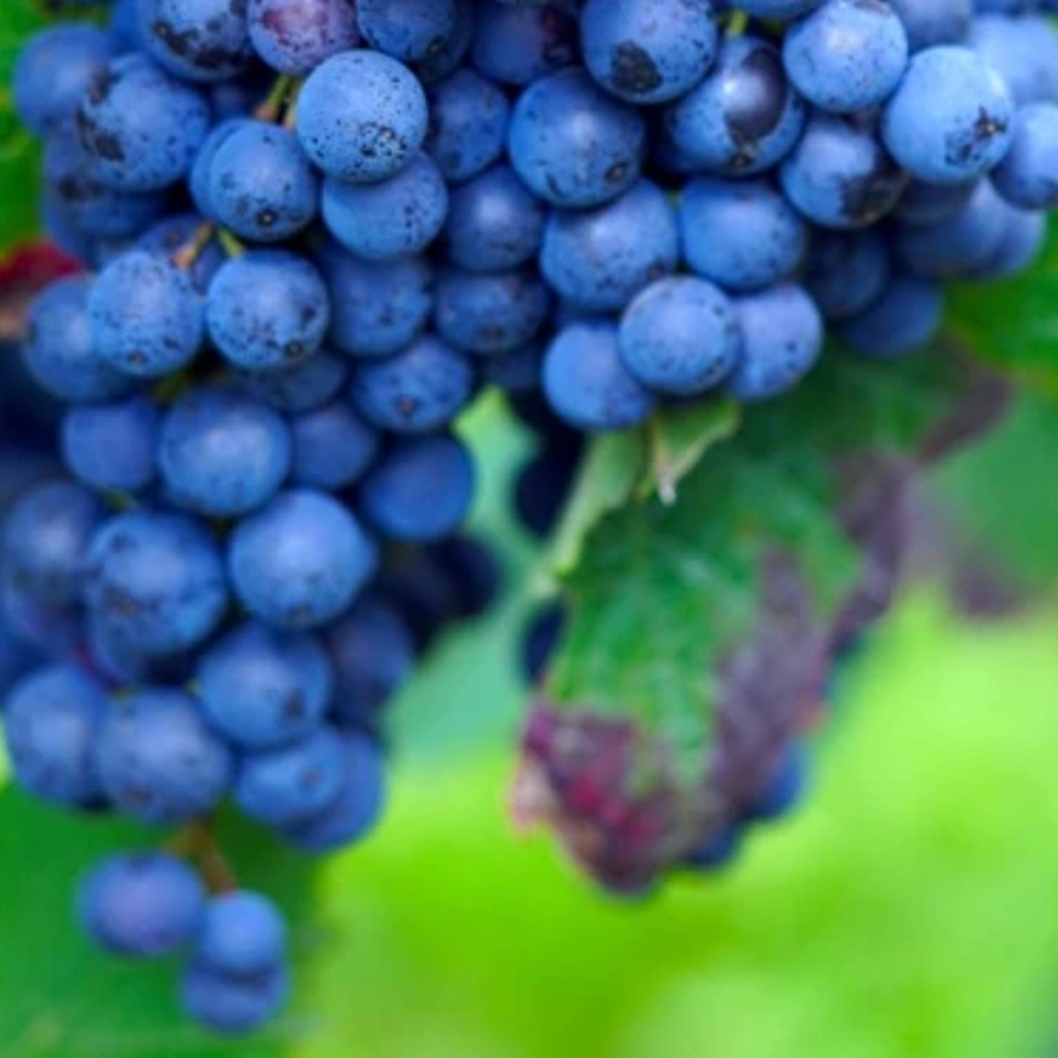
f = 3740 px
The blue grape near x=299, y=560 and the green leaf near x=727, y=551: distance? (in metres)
0.065
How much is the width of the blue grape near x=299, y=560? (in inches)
0.5
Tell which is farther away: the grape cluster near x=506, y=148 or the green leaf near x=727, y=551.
green leaf
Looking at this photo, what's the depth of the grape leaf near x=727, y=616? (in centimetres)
40.6
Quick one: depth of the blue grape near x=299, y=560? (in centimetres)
36.4
